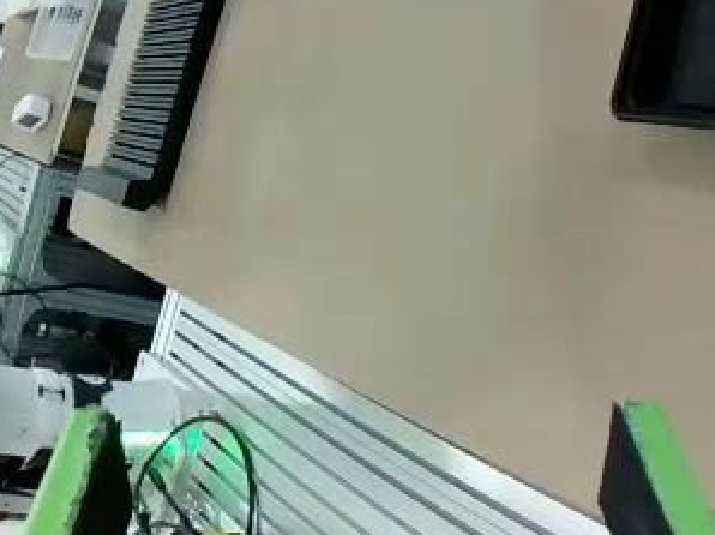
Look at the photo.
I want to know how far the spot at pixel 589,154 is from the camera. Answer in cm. 46.7 cm
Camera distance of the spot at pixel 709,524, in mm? 105 mm
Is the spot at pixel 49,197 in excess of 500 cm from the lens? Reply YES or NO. NO
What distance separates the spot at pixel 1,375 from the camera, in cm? 96.9 cm
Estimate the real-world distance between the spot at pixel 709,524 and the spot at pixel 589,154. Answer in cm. 38.4 cm
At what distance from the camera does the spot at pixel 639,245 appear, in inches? 17.0 in
